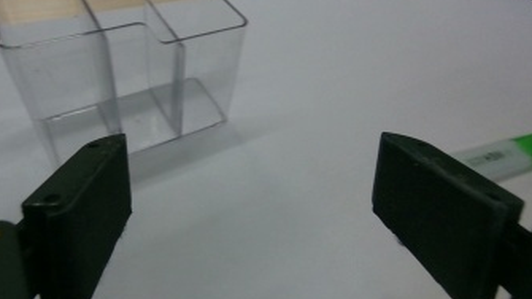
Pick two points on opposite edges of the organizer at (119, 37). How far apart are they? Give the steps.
True span ≈ 12.8 cm
Edge pixels: (11, 76), (244, 34)
Apparent span = √((244 - 11)² + (76 - 34)²) = 237 px
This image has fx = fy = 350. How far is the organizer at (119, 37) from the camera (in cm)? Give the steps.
Depth = focal length × true span / apparent span = 350 × 12.8 / 237 = 18.9 cm
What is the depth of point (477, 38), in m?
0.405
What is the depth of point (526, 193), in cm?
25.6
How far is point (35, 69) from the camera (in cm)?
16.5
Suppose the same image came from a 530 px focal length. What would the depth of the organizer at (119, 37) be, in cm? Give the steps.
Depth = focal length × true span / apparent span = 530 × 12.8 / 237 = 28.6 cm
